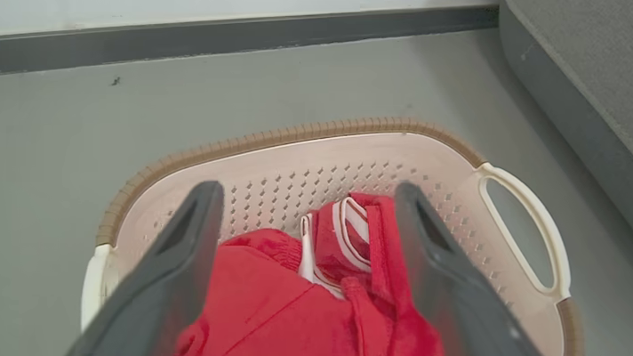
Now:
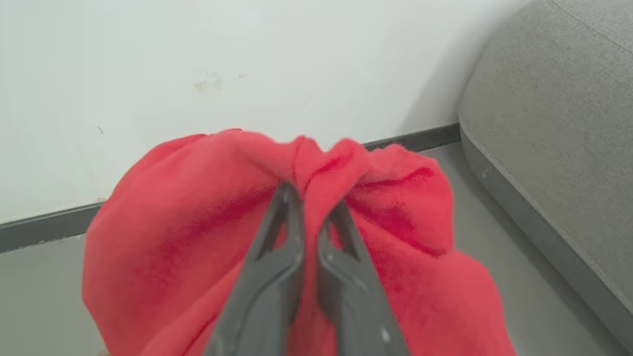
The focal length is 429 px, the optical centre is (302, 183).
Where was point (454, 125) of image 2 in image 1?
[492, 5]
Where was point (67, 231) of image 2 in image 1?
[30, 64]
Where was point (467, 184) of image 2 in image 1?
[497, 75]
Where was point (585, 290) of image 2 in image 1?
[623, 191]
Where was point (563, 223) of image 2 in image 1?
[616, 111]
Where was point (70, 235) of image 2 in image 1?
[33, 69]
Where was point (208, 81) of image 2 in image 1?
out of view
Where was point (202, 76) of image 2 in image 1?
out of view
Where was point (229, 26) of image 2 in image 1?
out of view
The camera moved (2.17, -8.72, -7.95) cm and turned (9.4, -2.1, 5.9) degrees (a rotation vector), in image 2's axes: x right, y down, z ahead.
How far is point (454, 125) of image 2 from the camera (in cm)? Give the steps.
In image 1: (492, 5)
Lens distortion: small
Corrected for the turn = (492, 5) rotated by (-9.4, 2.1, -5.9) degrees = (485, 62)
Shift in y = 62 - 125 = -63 px
Pixels from centre = 62 - 183 = -121 px
Depth = (focal length · move down - pixels from centre · move ahead) / shift = (429 · (-8.72) - (-121) · (-7.95)) / (-63) = (-3740.88 - 961.95) / (-63) = -4702.83 / (-63) = 74.6 cm
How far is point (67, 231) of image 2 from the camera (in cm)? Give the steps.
In image 1: (30, 64)
Lens distortion: too large to triangulate
Depth ≈ 57.1 cm
